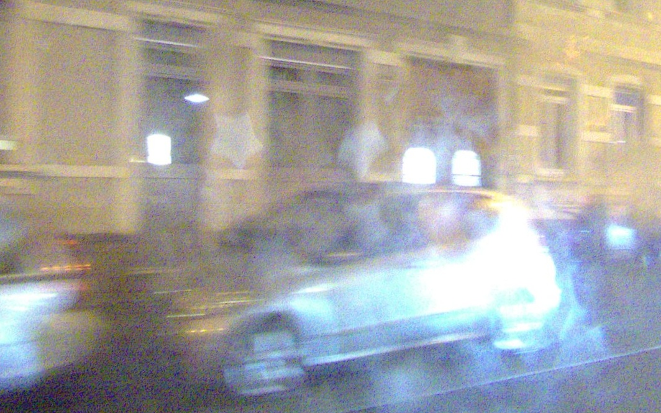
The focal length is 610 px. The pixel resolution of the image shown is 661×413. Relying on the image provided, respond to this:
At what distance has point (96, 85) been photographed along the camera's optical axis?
816 cm

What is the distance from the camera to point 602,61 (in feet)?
44.4

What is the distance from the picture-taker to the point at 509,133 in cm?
1199

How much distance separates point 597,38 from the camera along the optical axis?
13346 mm

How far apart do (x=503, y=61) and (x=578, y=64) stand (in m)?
2.29

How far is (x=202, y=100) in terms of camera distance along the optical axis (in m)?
9.18

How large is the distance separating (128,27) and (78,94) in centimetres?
114

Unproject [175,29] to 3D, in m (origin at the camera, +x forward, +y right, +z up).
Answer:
(8.91, -2.29, 2.52)

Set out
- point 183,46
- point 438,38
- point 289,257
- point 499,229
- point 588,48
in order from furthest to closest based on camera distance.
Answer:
1. point 588,48
2. point 438,38
3. point 183,46
4. point 499,229
5. point 289,257

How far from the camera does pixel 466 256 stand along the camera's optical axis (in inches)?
217

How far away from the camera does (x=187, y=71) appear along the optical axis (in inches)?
357

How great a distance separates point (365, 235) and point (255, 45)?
5.04 m

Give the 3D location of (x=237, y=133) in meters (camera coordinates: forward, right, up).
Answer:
(9.19, -1.42, 1.06)

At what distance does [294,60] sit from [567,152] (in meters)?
6.74

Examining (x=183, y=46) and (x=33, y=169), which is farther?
(x=183, y=46)

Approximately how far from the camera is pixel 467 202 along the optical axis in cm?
580

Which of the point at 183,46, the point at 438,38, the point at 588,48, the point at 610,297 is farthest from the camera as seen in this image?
the point at 588,48

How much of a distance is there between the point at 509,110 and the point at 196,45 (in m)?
6.32

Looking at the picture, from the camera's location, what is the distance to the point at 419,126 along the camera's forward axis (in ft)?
36.9

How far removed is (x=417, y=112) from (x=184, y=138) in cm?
426

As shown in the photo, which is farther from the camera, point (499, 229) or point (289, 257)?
point (499, 229)

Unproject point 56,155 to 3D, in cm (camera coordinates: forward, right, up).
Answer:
(795, -357, 64)

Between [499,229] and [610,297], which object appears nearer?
[499,229]
